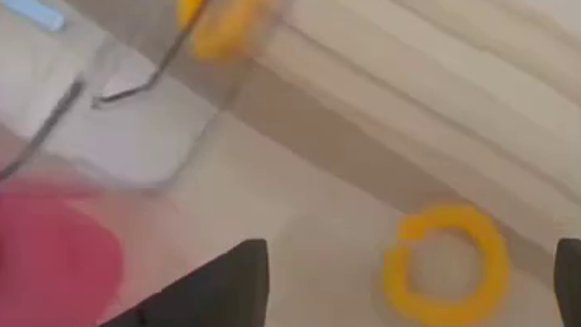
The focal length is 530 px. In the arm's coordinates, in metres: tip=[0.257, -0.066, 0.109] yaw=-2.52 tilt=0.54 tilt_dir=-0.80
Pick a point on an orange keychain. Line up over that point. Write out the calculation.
Orange keychain: pixel (444, 264)
Going straight down, the gripper lands at: (417, 262)
Error right in the picture ≈ 0.012 m
Error up in the picture ≈ -0.002 m
Picture right, in the arm's axes = (cos(yaw), sin(yaw)) = (cos(-2.52), sin(-2.52)) = (-0.813, -0.582)
Picture up, in the arm's axes = (-sin(yaw), cos(yaw)) = (0.582, -0.813)
Move = error right * picture right + error up * picture up = 0.012 * (-0.813, -0.582) + (-0.002) * (0.582, -0.813) = (-0.011, -0.005) m
Target = tip + move = (0.257, -0.066) + (-0.011, -0.005) = (0.246, -0.071) m
Distance to move = sqrt((-0.011)^2 + (-0.005)^2) = 0.012 m
Lined up to begin with (within 0.02 m)? 0.012 < 0.02, so yes
